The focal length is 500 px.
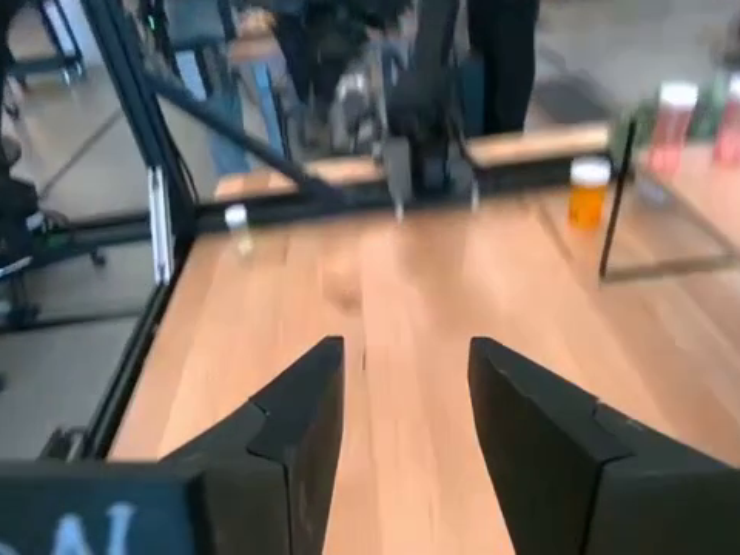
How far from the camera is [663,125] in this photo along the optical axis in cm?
40.8

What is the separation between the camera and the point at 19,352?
1.77 metres

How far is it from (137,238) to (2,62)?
28.4cm

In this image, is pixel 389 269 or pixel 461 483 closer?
pixel 461 483

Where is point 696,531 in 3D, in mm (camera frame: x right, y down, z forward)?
(31, 24, 48)

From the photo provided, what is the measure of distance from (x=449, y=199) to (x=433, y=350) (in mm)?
281

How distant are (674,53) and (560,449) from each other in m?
4.58

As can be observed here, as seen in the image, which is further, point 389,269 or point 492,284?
point 389,269

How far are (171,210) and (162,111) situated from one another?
13.2 centimetres

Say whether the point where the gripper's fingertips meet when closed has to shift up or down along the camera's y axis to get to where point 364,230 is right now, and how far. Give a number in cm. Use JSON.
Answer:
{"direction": "up", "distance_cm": 8.3}

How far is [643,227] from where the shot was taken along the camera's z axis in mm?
609

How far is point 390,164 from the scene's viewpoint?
716 millimetres

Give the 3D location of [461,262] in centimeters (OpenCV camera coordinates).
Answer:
(10.9, -1.8, 59.7)

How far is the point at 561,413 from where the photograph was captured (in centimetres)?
7.1

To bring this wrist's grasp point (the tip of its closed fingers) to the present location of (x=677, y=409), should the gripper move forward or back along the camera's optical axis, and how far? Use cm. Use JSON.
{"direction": "forward", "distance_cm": 29.0}

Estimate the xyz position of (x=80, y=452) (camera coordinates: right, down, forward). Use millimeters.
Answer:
(-248, 150, 421)

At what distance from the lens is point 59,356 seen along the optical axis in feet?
5.66

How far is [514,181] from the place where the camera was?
0.71 meters

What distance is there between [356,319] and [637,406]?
0.896ft

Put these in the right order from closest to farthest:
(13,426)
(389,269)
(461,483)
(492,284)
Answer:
(461,483) < (492,284) < (389,269) < (13,426)

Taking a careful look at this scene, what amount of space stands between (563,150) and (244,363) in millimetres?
585

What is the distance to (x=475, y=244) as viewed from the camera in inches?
24.55

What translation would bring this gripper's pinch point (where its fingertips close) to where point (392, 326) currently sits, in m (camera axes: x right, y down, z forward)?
(0.013, 0.032, 0.411)

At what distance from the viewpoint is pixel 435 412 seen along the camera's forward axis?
1.398 feet

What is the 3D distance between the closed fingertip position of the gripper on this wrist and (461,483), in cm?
29.9

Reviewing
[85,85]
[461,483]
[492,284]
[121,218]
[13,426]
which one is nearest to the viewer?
[461,483]
